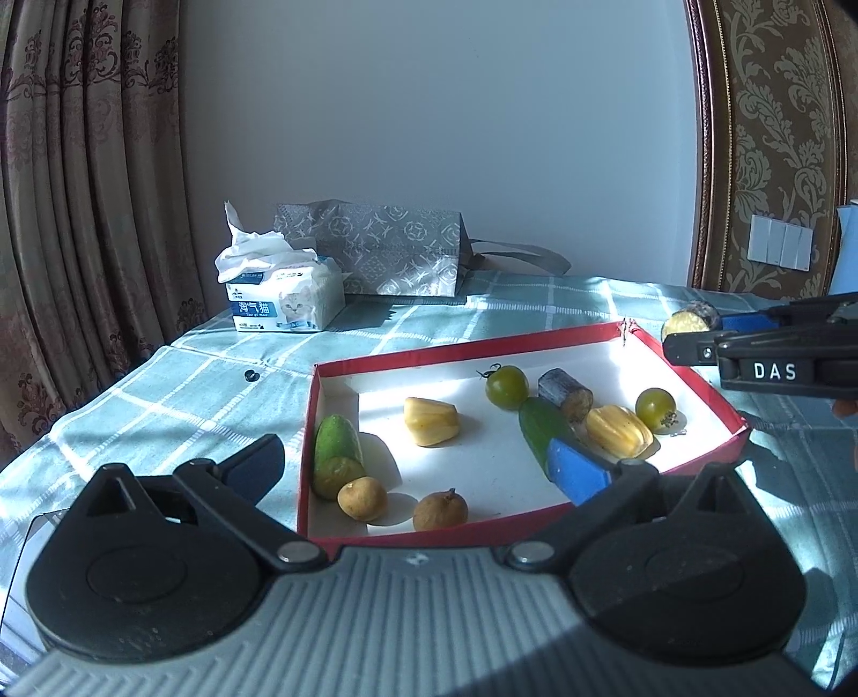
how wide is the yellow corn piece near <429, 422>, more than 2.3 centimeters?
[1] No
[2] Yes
[2]

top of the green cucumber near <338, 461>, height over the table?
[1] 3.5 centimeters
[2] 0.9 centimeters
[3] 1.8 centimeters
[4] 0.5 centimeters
[1]

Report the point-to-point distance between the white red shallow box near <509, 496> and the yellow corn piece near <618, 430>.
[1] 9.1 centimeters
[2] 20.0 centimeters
[1]

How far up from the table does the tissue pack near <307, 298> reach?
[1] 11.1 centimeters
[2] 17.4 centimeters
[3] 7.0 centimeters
[3]

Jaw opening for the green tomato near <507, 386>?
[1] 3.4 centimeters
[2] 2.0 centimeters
[1]

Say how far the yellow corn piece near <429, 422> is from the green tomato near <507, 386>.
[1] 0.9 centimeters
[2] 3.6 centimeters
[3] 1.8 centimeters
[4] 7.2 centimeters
[4]

